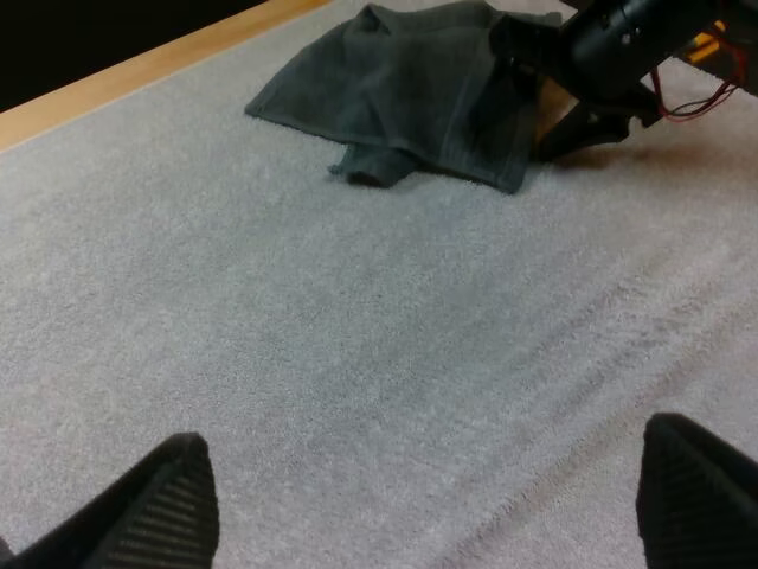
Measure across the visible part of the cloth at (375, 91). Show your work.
Actual size ~ 23.0 cm
Edge pixels: (265, 87), (535, 98)
Size in the image = sqrt((535 - 265)**2 + (98 - 87)**2) = 270 px
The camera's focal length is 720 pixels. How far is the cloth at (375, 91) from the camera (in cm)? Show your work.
Distance = focal length * actual size / size in the image = 720 * 23.0 / 270 = 61.3 cm
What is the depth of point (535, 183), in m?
0.57
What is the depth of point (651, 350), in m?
0.47
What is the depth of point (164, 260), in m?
0.51
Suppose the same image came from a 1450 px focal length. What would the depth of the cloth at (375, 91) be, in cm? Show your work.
Distance = focal length * actual size / size in the image = 1450 * 23.0 / 270 = 123.5 cm
